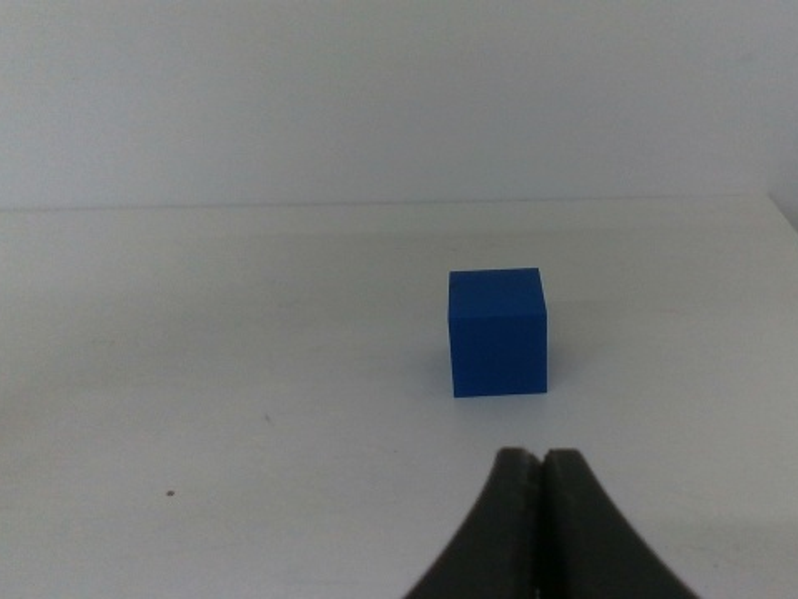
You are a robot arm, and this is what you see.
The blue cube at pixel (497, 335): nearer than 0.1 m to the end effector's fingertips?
No.
